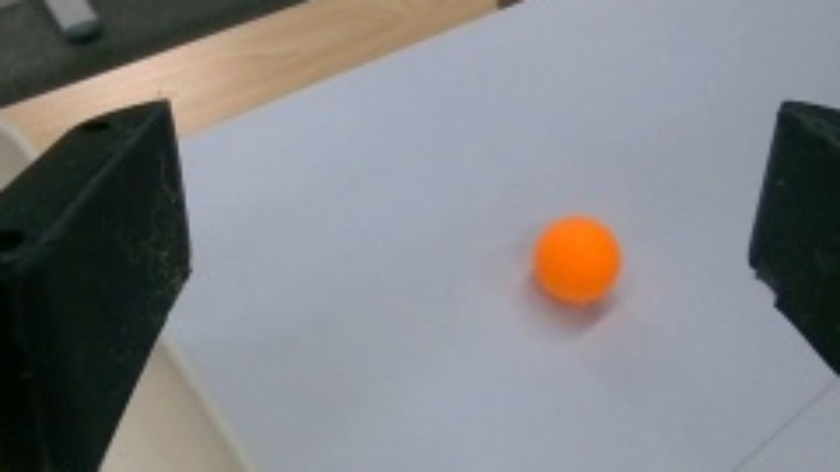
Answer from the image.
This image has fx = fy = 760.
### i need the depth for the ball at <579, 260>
13.4 in

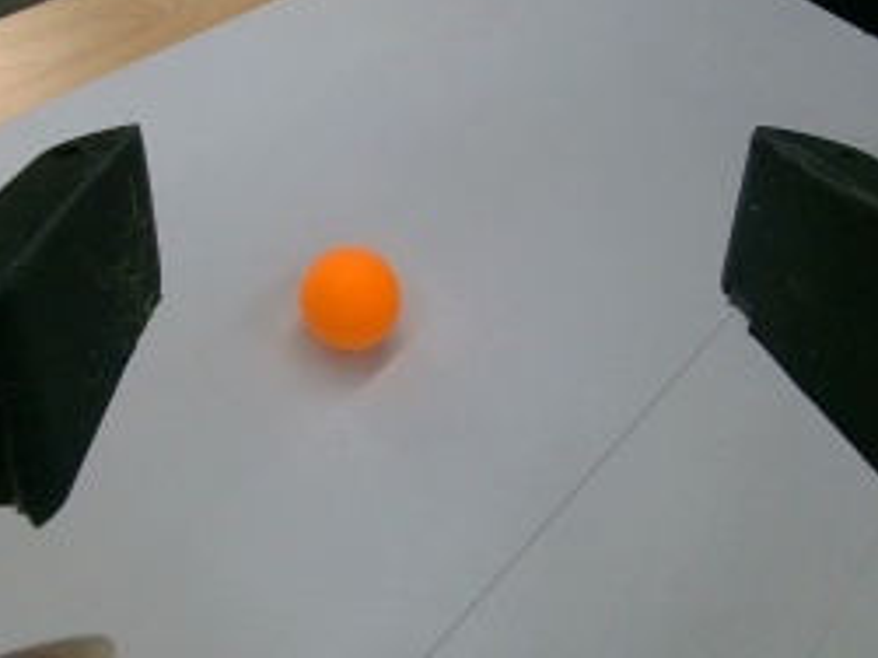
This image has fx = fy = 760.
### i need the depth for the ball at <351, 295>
11.3 in

